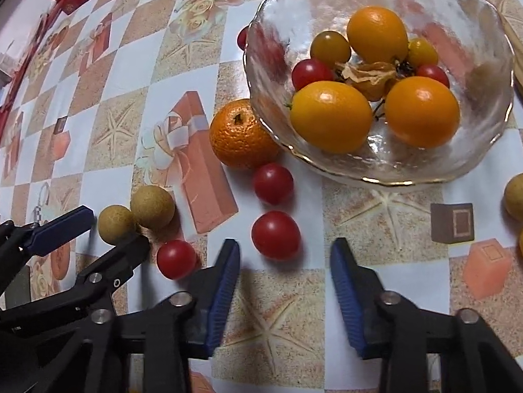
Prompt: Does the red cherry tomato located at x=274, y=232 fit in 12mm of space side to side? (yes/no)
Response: No.

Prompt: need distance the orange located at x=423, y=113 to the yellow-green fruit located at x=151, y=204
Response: 138mm.

